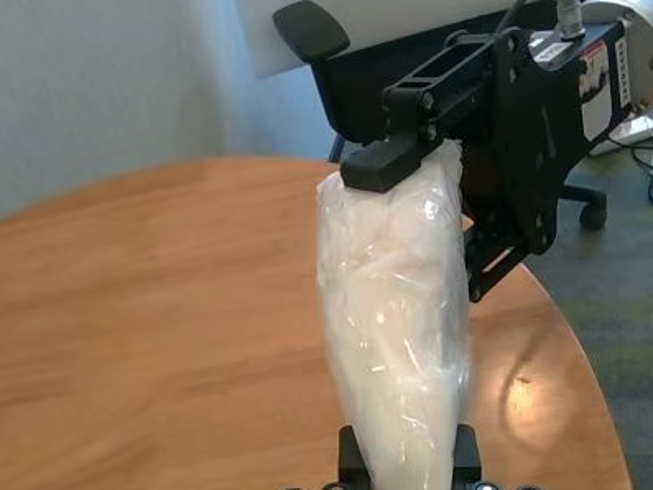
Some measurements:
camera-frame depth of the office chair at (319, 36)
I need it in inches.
42.5
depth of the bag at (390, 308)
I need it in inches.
6.9
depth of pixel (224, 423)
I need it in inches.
14.2
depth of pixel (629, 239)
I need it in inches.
54.8
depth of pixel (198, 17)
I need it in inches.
44.1
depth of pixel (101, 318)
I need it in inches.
17.7
